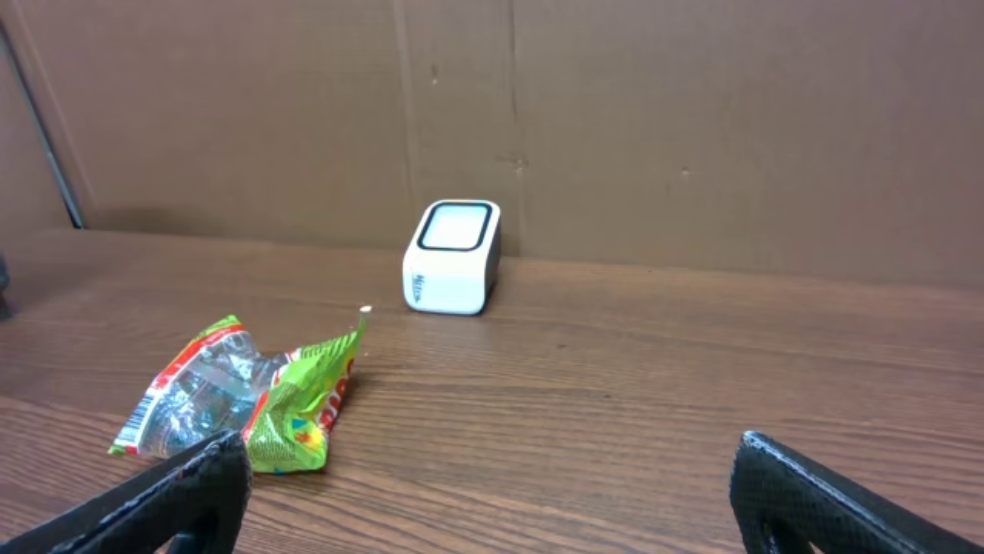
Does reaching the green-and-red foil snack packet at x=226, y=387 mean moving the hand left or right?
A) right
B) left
B)
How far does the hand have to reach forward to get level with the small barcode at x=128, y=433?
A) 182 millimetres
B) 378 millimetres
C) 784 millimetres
A)
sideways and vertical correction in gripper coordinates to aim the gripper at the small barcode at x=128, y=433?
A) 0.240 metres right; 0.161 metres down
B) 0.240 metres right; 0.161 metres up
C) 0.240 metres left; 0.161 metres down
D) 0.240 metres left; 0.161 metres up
C)
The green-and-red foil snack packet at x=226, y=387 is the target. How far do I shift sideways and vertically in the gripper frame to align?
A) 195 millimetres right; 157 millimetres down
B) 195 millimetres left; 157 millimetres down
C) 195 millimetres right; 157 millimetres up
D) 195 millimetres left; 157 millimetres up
B)
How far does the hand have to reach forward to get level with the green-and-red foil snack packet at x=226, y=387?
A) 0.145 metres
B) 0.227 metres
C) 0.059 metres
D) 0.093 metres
B)
